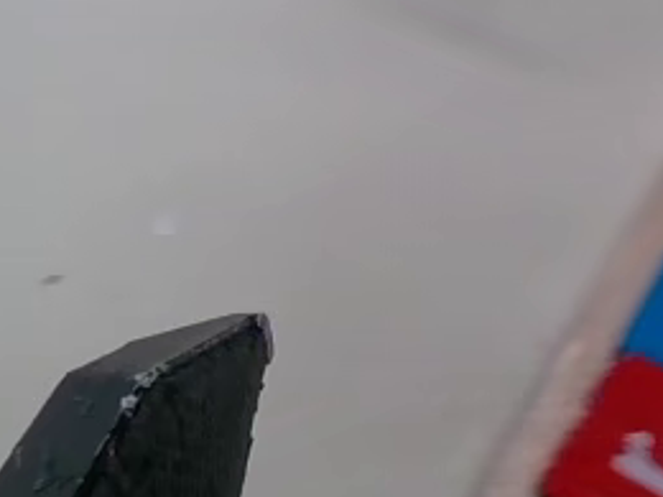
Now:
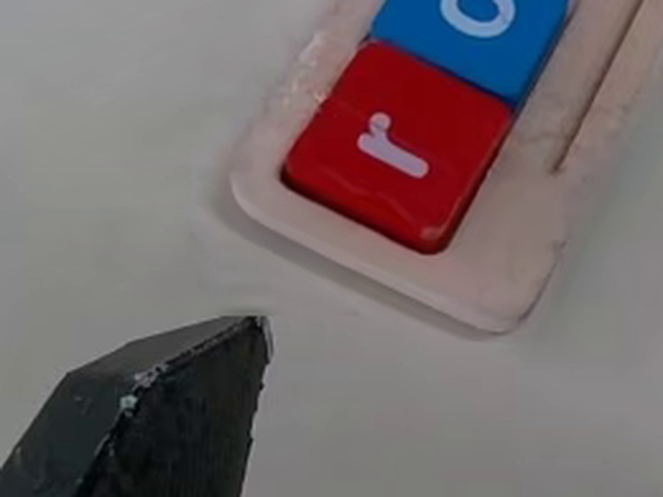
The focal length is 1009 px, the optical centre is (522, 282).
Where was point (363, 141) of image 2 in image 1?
[619, 462]
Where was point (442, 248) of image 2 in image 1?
out of view
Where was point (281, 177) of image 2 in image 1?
[540, 495]
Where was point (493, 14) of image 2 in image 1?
out of view
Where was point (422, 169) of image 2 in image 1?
out of view
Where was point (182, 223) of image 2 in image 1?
out of view
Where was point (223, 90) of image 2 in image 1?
[477, 396]
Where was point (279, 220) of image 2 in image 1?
out of view
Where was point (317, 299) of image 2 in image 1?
out of view
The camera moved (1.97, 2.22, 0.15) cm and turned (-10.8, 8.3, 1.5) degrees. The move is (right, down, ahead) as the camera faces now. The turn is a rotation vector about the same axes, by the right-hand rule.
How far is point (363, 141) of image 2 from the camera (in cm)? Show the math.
In image 1: (619, 462)
Lens distortion: small
With the camera's turn undone = (619, 462) rotated by (10.8, -8.3, -1.5) degrees = (474, 269)
Parallax in y = 269 - 141 = 128 px
Pixels from centre = 269 - 282 = -13 px
Depth = (focal length * move down - pixels from centre * move ahead) / parallax = (1009 * 2.22 - (-13) * 0.15) / 128 = (2239.98 - (-1.95)) / 128 = 2241.93 / 128 = 17.5 cm
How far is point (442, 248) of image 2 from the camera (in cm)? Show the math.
In image 1: out of view, so can't triangulate
Depth by eye: about 17.4 cm
